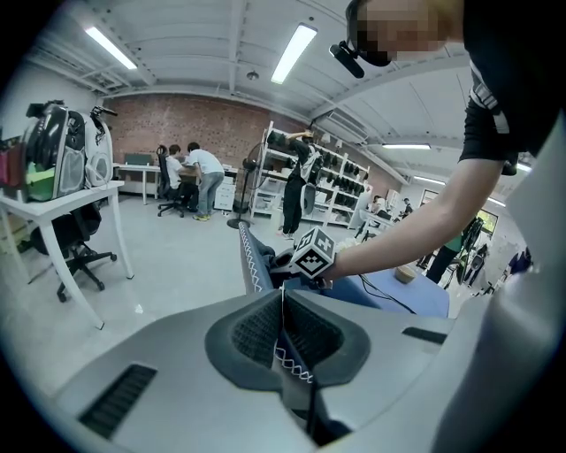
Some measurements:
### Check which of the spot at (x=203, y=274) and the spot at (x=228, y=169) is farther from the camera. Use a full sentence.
Of the spot at (x=203, y=274) and the spot at (x=228, y=169), the more distant from the viewpoint is the spot at (x=228, y=169).

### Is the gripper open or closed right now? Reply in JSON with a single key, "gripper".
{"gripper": "closed"}

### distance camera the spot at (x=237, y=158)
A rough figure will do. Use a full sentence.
The spot at (x=237, y=158) lies at roughly 3.0 m from the camera.

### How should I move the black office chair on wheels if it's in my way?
Roll it gently by its backrest.

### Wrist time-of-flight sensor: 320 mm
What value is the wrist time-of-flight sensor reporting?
320 mm

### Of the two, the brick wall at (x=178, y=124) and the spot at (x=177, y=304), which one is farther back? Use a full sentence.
Of the brick wall at (x=178, y=124) and the spot at (x=177, y=304), the one sitting further away is the brick wall at (x=178, y=124).

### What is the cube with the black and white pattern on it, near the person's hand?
It is a cube covered with printed square fiducial markers, the kind used for tracking.

